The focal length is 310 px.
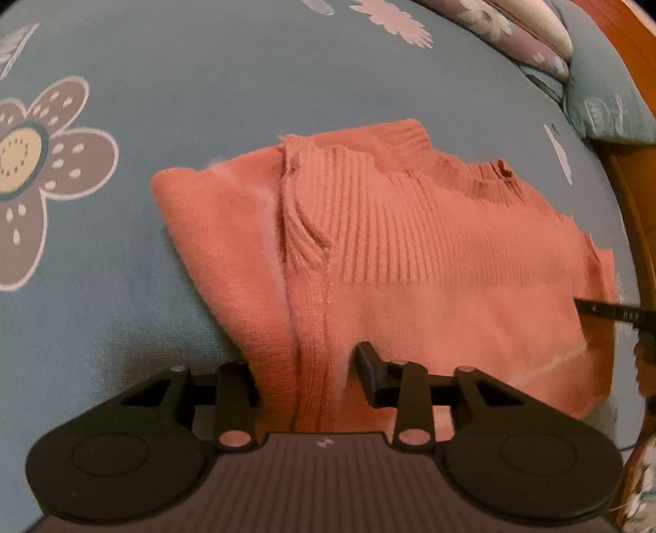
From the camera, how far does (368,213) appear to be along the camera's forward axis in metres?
0.172

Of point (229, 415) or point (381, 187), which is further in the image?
point (381, 187)

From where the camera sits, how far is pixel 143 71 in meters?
0.161

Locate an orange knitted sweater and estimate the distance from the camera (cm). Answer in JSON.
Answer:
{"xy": [410, 254], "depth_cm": 17.3}

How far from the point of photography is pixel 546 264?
0.244m

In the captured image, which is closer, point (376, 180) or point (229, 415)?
point (229, 415)

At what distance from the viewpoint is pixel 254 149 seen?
180 millimetres

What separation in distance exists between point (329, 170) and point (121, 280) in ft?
0.427

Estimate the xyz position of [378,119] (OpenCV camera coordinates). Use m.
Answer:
(0.044, -0.132, 0.231)

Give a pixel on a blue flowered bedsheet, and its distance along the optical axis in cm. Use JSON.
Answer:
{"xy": [204, 82], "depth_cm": 17.8}

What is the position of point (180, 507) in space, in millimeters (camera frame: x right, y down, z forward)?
(-25, 40, 37)

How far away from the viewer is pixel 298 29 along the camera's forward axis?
0.758ft

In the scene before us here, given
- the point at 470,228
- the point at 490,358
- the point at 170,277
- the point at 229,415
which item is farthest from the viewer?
the point at 470,228

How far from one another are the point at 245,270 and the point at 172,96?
0.148 m

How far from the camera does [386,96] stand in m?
0.244

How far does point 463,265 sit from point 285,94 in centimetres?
17.9

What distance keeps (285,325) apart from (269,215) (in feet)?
0.187

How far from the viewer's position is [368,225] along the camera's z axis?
169 millimetres

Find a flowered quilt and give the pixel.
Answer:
(524, 37)

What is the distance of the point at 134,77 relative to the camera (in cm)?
15.7
